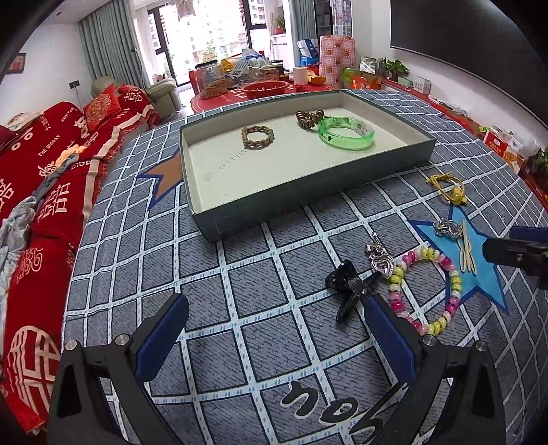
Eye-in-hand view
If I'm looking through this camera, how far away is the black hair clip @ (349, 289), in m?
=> 0.118 meters
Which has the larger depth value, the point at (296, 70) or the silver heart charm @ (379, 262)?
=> the point at (296, 70)
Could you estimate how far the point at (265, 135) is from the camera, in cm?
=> 26.6 centimeters
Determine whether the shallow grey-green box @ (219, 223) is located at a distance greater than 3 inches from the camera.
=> yes
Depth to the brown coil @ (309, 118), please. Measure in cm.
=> 26.6 centimeters
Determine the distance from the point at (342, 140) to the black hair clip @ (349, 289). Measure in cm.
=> 18.0 centimeters
